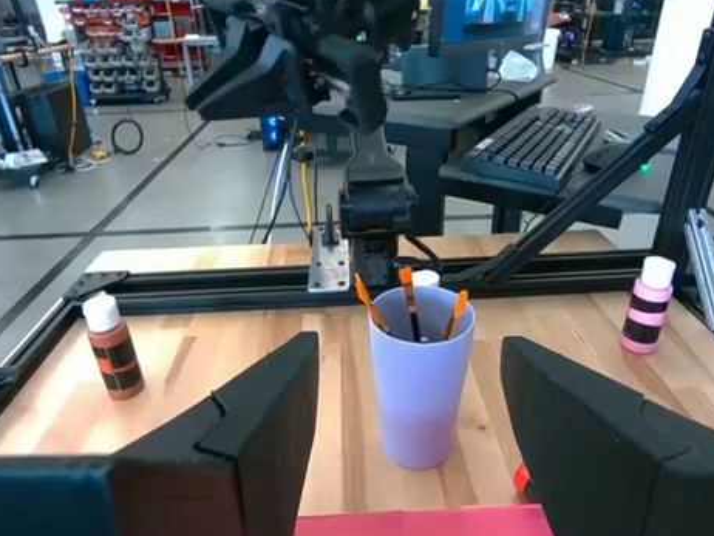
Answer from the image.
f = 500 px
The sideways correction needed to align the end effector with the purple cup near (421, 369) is 27 millimeters right.
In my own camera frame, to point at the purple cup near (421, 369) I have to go down.
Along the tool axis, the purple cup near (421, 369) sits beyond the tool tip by 202 millimeters.
